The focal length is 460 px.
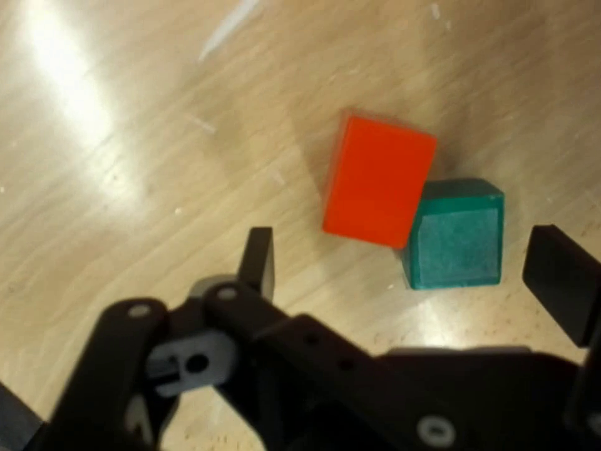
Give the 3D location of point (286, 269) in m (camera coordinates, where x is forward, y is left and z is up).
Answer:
(0.187, 0.006, -0.018)

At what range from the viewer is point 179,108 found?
16.9 centimetres

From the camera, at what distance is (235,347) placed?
0.353 ft

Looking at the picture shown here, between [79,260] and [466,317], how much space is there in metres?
0.161

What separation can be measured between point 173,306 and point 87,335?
0.041 meters

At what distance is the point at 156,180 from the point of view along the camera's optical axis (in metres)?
0.178

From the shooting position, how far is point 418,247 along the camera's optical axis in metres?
0.154

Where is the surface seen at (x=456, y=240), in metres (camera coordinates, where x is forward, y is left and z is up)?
(0.153, -0.053, -0.005)

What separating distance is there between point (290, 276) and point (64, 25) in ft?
0.394

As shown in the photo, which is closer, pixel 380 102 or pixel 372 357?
pixel 372 357

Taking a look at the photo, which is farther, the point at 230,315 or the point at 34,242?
the point at 34,242

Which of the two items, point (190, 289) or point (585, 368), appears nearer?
point (585, 368)

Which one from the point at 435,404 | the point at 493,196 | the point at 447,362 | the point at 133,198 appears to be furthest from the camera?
the point at 133,198

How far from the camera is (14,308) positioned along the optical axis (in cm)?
20.0

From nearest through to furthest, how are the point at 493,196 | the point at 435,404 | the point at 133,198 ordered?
the point at 435,404
the point at 493,196
the point at 133,198

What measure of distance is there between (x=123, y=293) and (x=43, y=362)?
2.05 inches

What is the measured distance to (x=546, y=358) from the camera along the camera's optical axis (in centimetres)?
9.1

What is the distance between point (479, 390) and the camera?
0.082 meters

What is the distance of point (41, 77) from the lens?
0.552ft

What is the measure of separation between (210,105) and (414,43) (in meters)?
0.075

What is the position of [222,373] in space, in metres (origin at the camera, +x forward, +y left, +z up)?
(0.117, 0.020, -0.037)

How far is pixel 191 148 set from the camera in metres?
0.173
